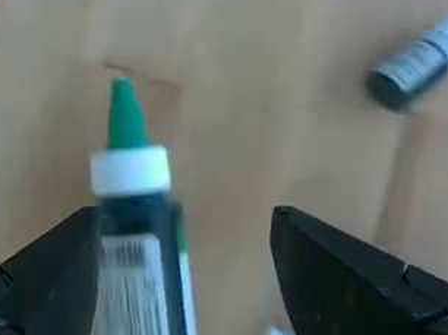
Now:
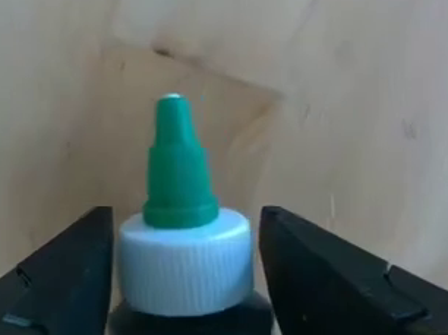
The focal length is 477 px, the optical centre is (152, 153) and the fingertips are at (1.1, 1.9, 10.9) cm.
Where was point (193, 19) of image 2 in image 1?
[128, 41]
